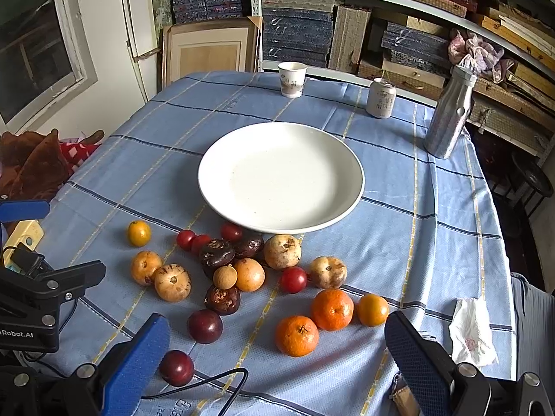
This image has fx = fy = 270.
If the rule is 'grab the orange at (331, 306) unless it is closer to the camera than the paper cup', should the orange at (331, 306) be grabbed?
Answer: No
The arm nudges the metal bottle at (451, 113) directly toward the orange at (331, 306). In which image direction does the metal bottle at (451, 113) move, right or left?
Answer: Left
If a banner gradually covered the image from the top down, which of the orange at (331, 306) or the paper cup would be hidden first?
Answer: The paper cup
Rotate this picture by 180°. Which side is the metal bottle at (451, 113) on relative to the orange at (331, 306), left or right?
Answer: Left
If y counts upward from the bottom of the image, does min(y of the metal bottle at (451, 113), y of the orange at (331, 306)) equal the y of the metal bottle at (451, 113)?
Answer: No
If the camera's far clipping plane were pulled steadily inward, which of the paper cup or the orange at (331, 306) would get clipped first?
Answer: The paper cup
